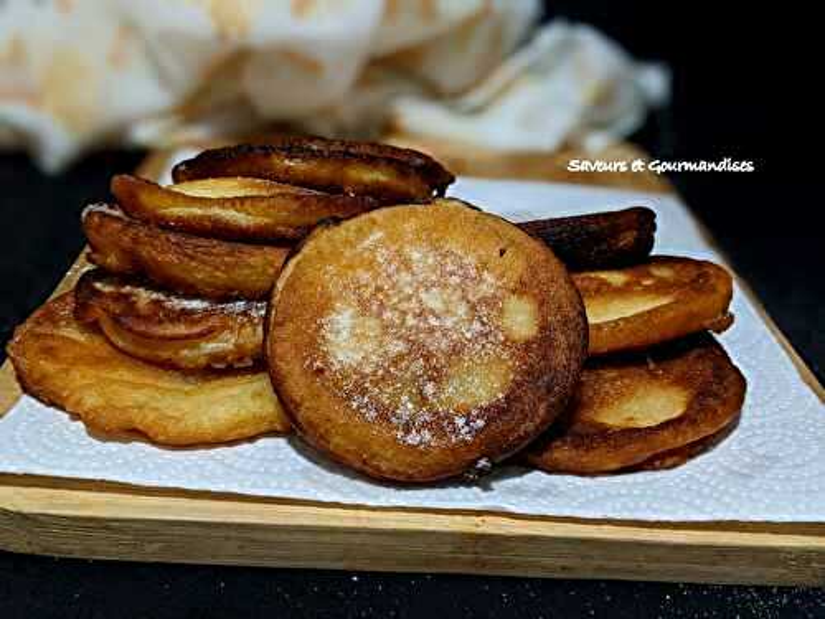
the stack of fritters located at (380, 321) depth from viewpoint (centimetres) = 44
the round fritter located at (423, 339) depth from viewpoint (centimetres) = 44
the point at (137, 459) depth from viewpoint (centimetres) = 44
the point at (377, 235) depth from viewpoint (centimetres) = 45
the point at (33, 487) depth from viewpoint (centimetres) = 44
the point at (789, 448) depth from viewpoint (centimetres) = 46
